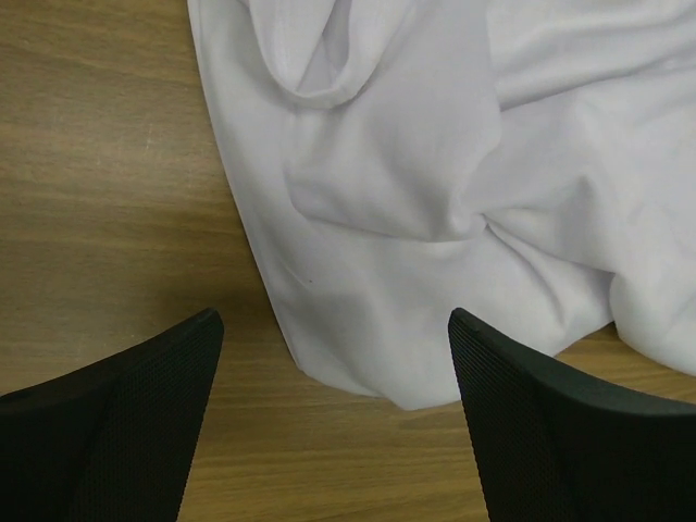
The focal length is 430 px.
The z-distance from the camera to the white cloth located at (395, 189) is 17 cm.
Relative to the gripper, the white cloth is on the right.
